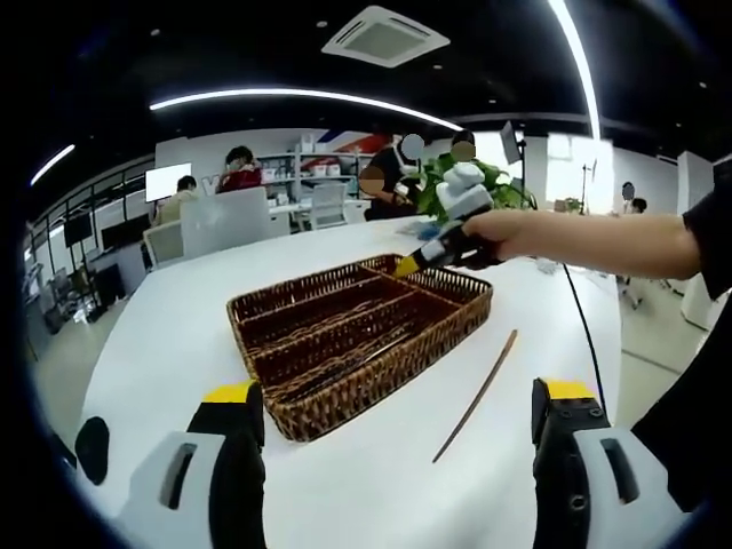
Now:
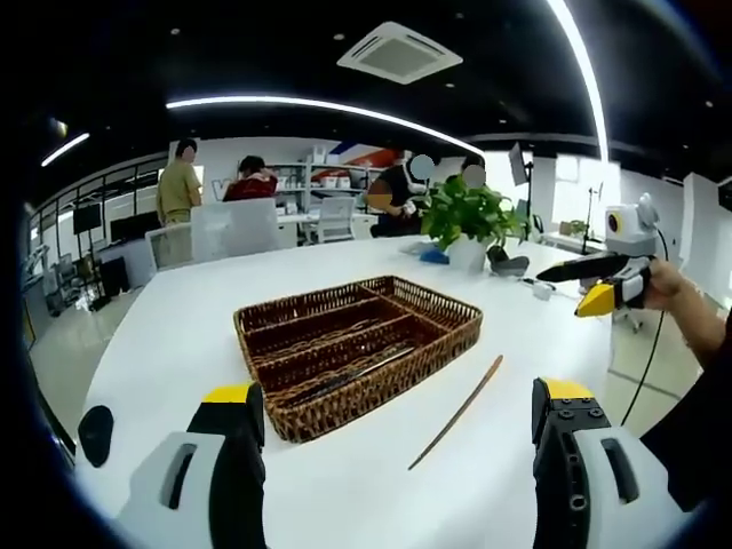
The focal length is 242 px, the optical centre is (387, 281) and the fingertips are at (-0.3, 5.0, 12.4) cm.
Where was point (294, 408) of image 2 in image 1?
[298, 403]
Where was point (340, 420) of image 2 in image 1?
[350, 411]
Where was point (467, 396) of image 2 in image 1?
[487, 373]
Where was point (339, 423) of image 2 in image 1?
[349, 415]
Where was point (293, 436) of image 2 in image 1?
[299, 434]
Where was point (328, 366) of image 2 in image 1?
[333, 352]
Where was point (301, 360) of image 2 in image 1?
[302, 347]
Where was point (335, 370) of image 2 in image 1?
[340, 355]
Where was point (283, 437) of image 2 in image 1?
[288, 437]
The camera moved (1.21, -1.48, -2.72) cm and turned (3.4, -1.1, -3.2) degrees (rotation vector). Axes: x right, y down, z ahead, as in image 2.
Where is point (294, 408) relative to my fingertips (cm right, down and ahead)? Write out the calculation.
Same point in image 1: (298, 403)
Lens distortion: too large to triangulate
Depth by eye ≈ 18.0 cm
Right of the camera ≈ -8.1 cm
Down from the camera ≈ 11.2 cm
From the fingertips = (right, down, depth) - fingertips = (-8.1, 11.2, 18.0) - (-0.3, 5.0, 12.4) = (-7.8, 6.2, 5.6) cm
Is that point where the fingertips would close? no
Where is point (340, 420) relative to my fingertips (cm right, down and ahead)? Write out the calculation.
Same point in image 1: (350, 411)
Lens distortion: too large to triangulate
Depth by eye ≈ 21.8 cm
Right of the camera ≈ -4.9 cm
Down from the camera ≈ 14.4 cm
From the fingertips = (right, down, depth) - fingertips = (-4.9, 14.4, 21.8) - (-0.3, 5.0, 12.4) = (-4.6, 9.4, 9.4) cm
Is that point where the fingertips would close? no
